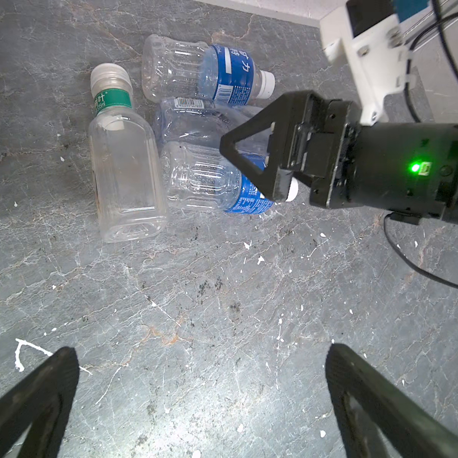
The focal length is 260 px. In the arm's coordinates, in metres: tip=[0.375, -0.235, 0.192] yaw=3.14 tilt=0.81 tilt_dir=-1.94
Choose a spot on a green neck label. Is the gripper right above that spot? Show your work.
Green neck label: at (110, 97)
Spot straight below the gripper: (137, 321)
Error right in the picture ≈ -0.044 m
Error up in the picture ≈ 0.194 m
Picture right, in the arm's axes = (cos(yaw), sin(yaw)) = (cos(3.14), sin(3.14)) = (-1.000, 0.002)
Picture up, in the arm's axes = (-sin(yaw), cos(yaw)) = (-0.002, -1.000)
Move = error right * picture right + error up * picture up = -0.044 * (-1.000, 0.002) + 0.194 * (-0.002, -1.000) = (0.044, -0.194) m
Goal = tip + move = (0.375, -0.235) + (0.044, -0.194) = (0.419, -0.429) m
Length of the move = sqrt(0.044^2 + (-0.194)^2) = 0.199 m
Lined up (within 0.02 m)? 0.199 >= 0.02, so no
